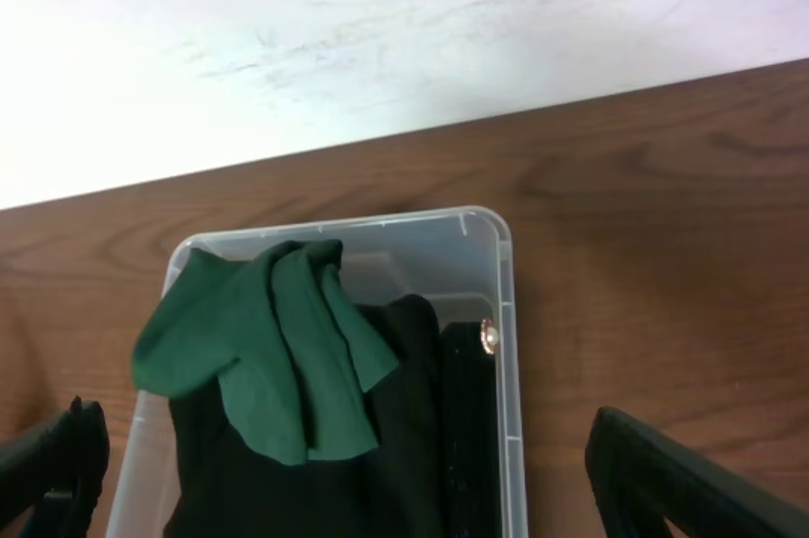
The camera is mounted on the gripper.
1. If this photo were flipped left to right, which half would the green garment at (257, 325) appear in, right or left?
Right
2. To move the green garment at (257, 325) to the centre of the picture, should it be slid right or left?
Right
